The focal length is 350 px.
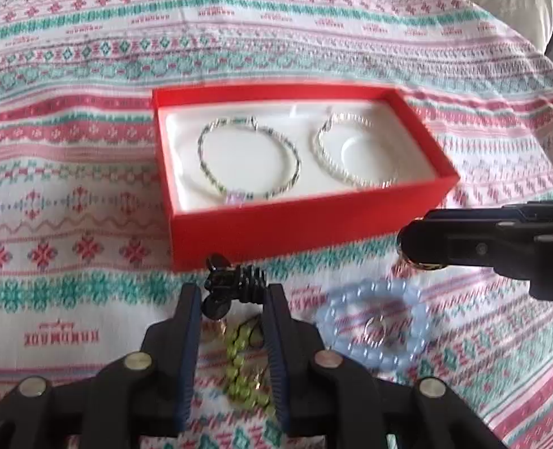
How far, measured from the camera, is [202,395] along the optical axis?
0.157 metres

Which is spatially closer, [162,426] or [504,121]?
[162,426]

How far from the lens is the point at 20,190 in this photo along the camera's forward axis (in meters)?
0.166

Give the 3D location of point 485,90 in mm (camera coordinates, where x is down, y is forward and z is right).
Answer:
(-181, 398, 300)

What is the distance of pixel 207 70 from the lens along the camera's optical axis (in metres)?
0.267

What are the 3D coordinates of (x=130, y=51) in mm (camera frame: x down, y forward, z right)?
(-149, 253, -121)

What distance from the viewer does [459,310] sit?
22.0 centimetres

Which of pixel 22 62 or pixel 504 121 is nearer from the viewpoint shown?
pixel 22 62

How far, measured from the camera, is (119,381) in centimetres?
6.7

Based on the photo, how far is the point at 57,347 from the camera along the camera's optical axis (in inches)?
5.51

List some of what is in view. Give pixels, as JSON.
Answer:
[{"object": "small ring", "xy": [374, 330]}]

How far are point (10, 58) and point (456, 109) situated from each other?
0.457m

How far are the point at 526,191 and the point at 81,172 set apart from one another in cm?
42.1

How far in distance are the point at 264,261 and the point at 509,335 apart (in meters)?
0.202

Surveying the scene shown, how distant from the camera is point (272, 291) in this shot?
11.5cm

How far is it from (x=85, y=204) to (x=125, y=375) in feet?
0.469

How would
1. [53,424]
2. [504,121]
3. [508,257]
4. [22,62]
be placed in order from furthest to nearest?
[504,121], [22,62], [508,257], [53,424]

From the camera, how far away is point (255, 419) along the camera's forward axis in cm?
15.6
